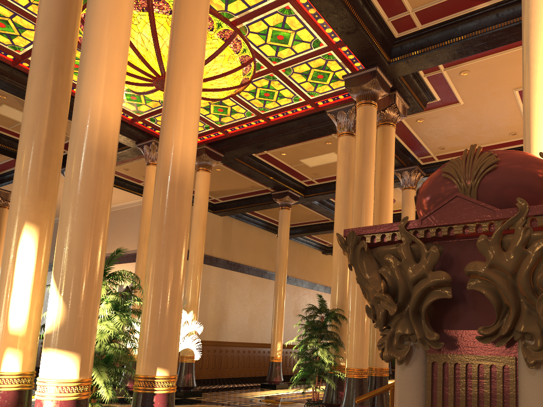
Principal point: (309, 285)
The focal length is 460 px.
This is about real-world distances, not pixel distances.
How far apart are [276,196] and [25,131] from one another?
33.5 ft

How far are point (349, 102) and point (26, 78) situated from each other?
619cm

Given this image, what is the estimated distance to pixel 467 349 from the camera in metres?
0.83

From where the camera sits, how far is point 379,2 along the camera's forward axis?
21.9ft

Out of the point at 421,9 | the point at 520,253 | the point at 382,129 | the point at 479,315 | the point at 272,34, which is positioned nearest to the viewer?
the point at 520,253

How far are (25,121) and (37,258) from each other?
4.00 ft

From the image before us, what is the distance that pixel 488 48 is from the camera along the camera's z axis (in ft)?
23.4

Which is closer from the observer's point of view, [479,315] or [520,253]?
[520,253]

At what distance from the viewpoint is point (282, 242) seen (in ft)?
45.3

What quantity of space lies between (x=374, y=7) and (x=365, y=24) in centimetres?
25

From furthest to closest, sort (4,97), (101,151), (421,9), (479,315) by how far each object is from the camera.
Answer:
(4,97) > (421,9) > (101,151) > (479,315)

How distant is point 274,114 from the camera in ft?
32.3

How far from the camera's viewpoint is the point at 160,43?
7.08 meters

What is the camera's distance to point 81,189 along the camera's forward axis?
11.3 feet

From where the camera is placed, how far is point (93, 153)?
350cm

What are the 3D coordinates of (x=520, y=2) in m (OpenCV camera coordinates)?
(2.93, -3.98, 6.48)

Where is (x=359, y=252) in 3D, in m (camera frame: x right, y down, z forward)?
(0.10, -0.06, 0.88)

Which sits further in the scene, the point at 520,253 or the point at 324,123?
the point at 324,123

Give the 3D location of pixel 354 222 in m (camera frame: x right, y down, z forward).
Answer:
(0.76, -1.05, 7.61)

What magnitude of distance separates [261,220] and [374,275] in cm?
1773

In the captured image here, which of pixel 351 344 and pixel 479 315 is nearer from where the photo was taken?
pixel 479 315

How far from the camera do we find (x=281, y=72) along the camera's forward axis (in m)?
8.45

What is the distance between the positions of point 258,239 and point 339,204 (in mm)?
10368
